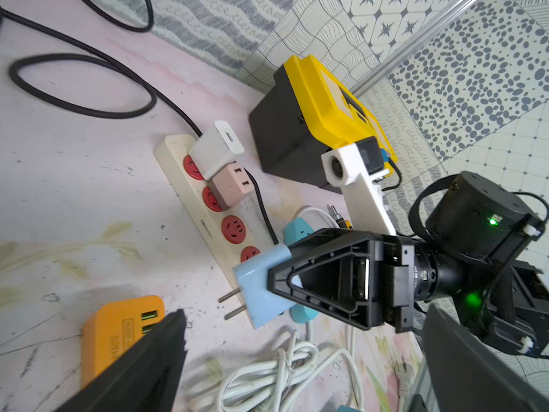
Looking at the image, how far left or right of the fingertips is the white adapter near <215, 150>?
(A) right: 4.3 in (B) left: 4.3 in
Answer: B
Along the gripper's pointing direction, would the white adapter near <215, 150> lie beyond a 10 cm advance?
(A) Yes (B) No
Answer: A
